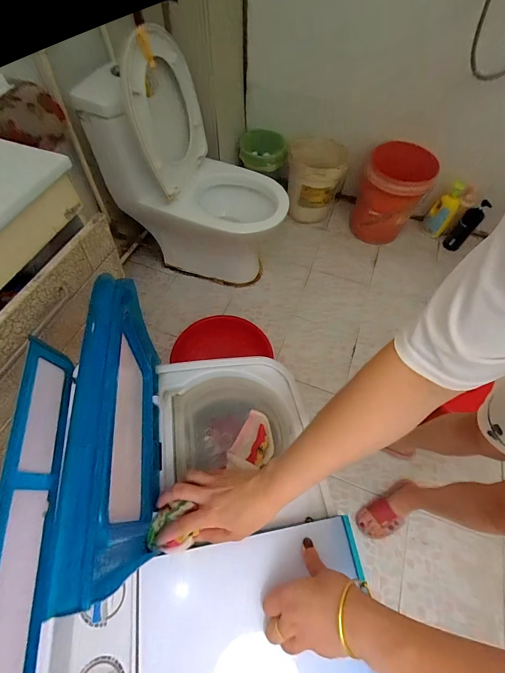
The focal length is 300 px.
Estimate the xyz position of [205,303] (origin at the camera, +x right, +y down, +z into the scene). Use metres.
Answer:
(-0.220, -0.154, 1.422)

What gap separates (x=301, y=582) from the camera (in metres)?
0.33

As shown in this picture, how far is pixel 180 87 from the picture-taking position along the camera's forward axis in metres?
0.86

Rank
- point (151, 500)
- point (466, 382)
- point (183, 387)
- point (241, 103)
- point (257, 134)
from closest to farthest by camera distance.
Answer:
point (466, 382) → point (151, 500) → point (183, 387) → point (241, 103) → point (257, 134)

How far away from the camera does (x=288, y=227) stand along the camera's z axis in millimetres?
1605

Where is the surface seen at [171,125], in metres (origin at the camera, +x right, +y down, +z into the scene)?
(-0.267, -0.691, 0.990)

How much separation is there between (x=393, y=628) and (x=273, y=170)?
5.471ft

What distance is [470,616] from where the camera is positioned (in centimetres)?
88.4

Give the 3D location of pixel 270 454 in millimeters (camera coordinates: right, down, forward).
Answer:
(28, 188, 481)

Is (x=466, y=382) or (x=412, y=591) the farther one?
(x=412, y=591)

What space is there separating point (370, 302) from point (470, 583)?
1.04 metres

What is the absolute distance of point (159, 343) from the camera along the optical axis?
122.5cm

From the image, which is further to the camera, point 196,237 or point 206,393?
point 196,237

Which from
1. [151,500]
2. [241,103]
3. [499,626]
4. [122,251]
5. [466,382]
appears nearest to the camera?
[466,382]

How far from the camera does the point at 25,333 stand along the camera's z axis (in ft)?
1.72

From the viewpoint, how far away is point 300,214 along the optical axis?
1561mm

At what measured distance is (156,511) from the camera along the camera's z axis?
398 millimetres

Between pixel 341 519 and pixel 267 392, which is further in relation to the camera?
pixel 267 392

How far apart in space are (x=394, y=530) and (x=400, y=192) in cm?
133.3

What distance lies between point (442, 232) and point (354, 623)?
1.73 metres

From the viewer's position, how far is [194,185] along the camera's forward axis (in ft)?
4.27

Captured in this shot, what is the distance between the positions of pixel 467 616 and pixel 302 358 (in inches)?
36.28

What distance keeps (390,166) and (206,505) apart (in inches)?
52.75
